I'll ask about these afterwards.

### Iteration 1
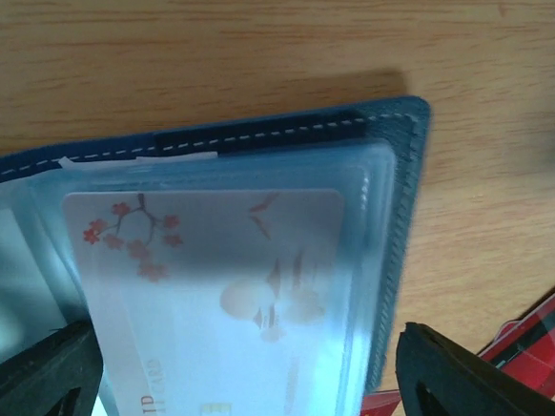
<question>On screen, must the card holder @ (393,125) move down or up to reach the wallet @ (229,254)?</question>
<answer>down</answer>
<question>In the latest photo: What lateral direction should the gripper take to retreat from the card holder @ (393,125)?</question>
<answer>left</answer>

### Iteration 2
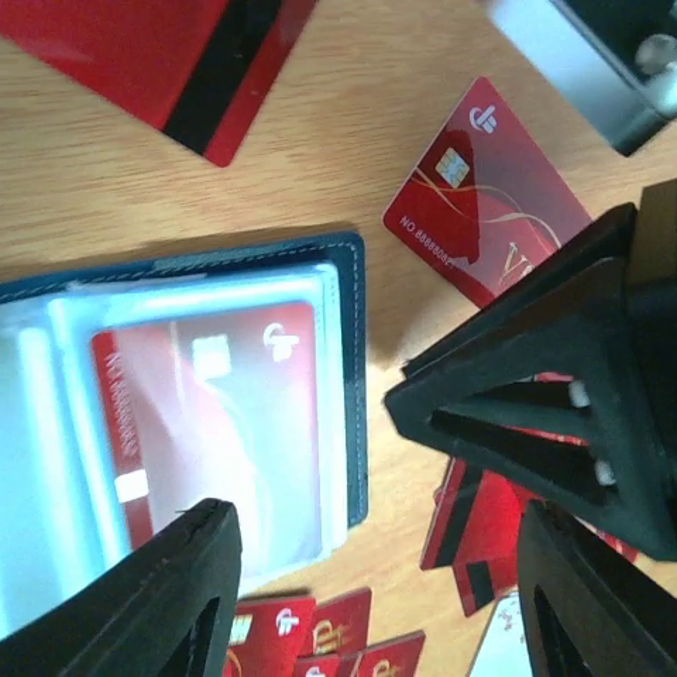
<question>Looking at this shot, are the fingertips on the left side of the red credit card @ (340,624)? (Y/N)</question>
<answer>N</answer>
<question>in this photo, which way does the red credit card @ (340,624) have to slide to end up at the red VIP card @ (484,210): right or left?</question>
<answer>right</answer>
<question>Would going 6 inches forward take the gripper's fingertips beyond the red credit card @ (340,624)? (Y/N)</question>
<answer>Y</answer>
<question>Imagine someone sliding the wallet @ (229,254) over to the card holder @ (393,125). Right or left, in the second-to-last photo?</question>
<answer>right</answer>
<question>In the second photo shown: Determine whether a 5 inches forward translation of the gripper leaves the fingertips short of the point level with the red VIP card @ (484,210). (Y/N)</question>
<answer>N</answer>
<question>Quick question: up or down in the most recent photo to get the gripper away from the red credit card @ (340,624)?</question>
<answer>up</answer>
